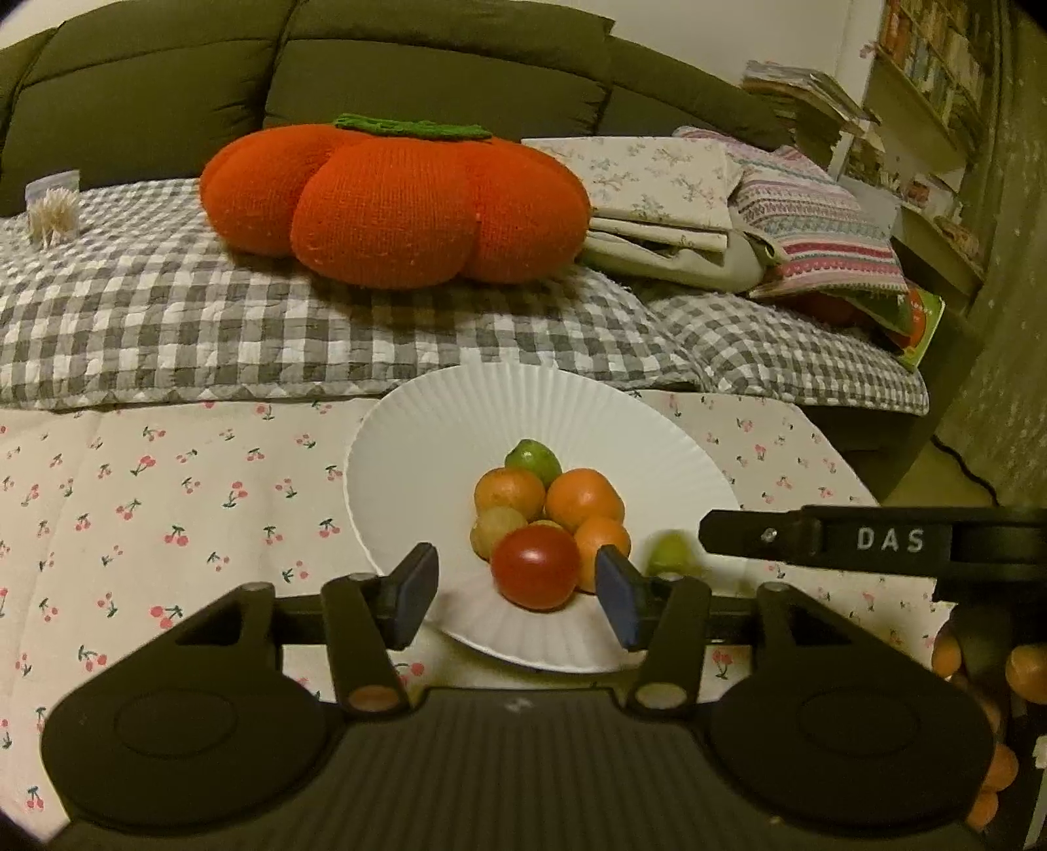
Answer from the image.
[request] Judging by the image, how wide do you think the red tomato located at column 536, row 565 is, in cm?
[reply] 3.8 cm.
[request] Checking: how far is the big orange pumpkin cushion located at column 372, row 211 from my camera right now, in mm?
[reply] 278 mm.
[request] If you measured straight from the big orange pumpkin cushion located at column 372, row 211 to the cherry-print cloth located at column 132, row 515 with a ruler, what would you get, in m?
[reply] 0.234 m.
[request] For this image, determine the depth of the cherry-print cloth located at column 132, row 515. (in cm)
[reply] 20.4 cm.
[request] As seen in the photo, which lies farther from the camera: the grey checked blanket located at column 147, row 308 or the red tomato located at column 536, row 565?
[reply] The grey checked blanket.
